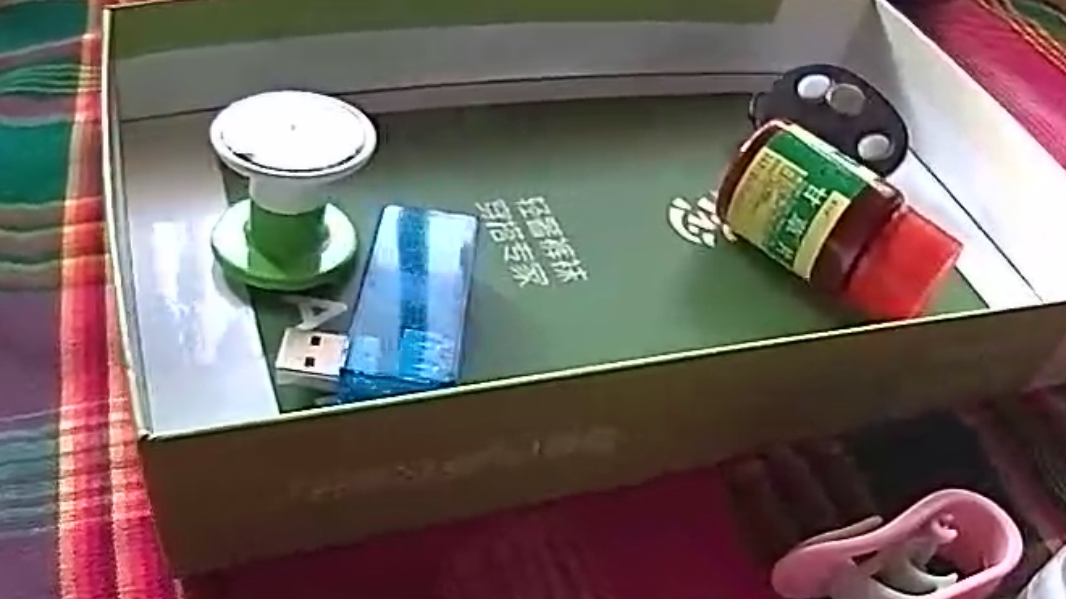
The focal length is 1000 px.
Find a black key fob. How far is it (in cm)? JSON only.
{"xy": [839, 108], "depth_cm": 26.9}
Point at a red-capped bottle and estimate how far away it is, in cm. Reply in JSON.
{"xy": [830, 213], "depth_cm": 22.5}
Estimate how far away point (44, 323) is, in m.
0.181
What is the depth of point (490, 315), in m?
0.212
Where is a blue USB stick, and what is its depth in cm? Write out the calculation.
Position in the image: (402, 302)
Endpoints: (357, 300), (466, 316)
Span in the image = √((466 − 357)² + (316 − 300)²) = 110 px
Actual span ≈ 2.1 cm
Depth = focal length × actual span / span in the image = 1000 × 2.1 / 110 = 19.1 cm
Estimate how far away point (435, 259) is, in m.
0.197
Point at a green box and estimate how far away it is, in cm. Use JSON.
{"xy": [645, 448], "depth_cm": 18.2}
